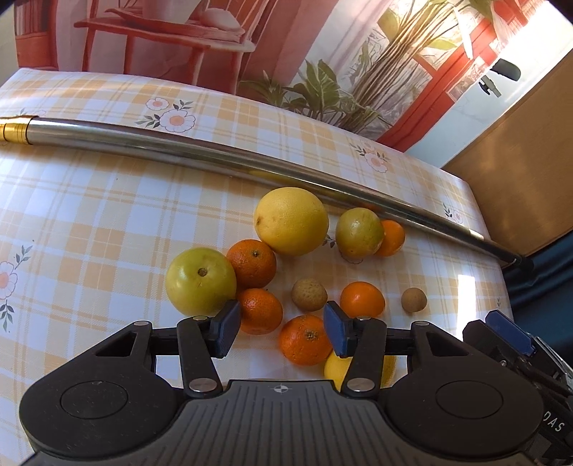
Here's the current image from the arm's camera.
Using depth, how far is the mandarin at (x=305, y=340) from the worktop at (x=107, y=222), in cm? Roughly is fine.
17cm or so.
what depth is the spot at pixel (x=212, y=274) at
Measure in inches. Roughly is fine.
6in.
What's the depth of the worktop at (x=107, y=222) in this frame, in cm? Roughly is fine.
It's about 18cm away.
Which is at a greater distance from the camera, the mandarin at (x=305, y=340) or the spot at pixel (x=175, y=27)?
The spot at pixel (x=175, y=27), it's more distant.
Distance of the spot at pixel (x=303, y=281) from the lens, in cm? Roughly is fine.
The camera is 20cm from the spot at pixel (x=303, y=281).
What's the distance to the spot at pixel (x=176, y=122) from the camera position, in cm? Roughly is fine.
Its depth is about 25cm.
